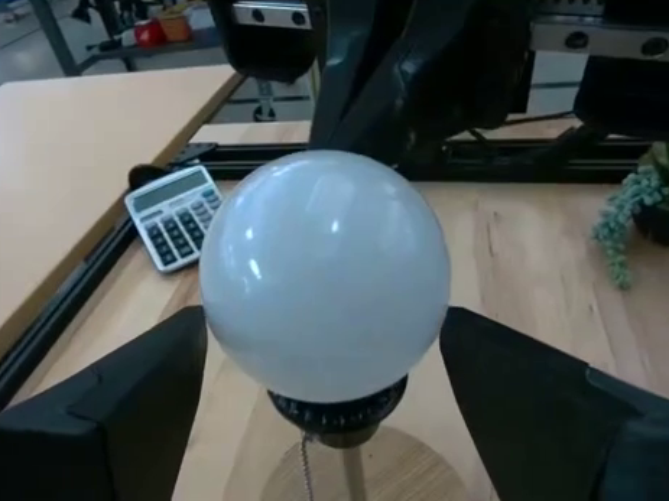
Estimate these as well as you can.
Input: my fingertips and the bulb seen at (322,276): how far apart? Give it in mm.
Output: 21 millimeters
